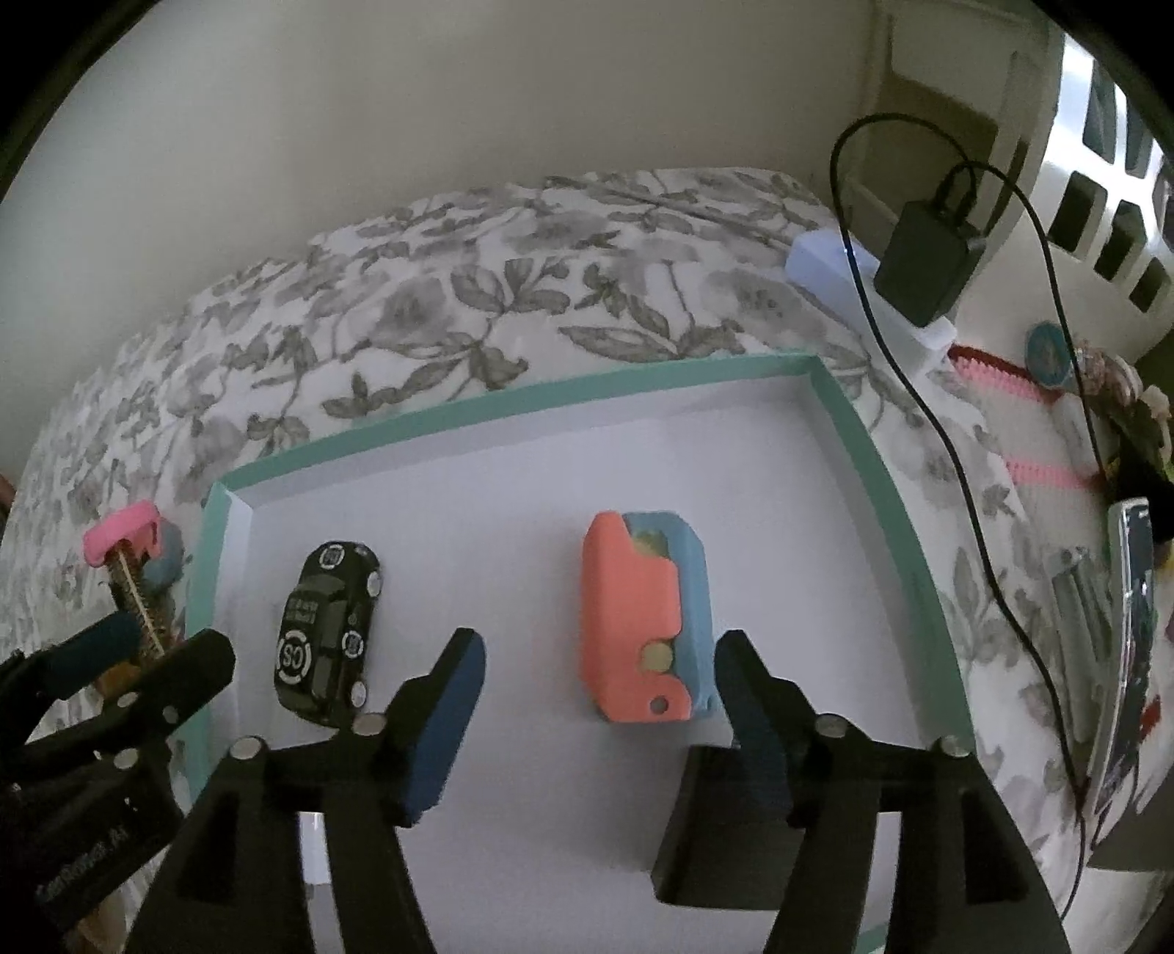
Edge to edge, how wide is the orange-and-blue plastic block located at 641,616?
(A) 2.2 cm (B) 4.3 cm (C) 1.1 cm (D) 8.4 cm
B
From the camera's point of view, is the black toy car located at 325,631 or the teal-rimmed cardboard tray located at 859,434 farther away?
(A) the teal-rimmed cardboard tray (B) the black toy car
A
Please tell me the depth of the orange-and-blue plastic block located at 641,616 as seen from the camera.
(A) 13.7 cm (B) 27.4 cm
A
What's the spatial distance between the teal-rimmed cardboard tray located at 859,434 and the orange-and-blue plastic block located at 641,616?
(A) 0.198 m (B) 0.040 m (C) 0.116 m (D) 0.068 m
C
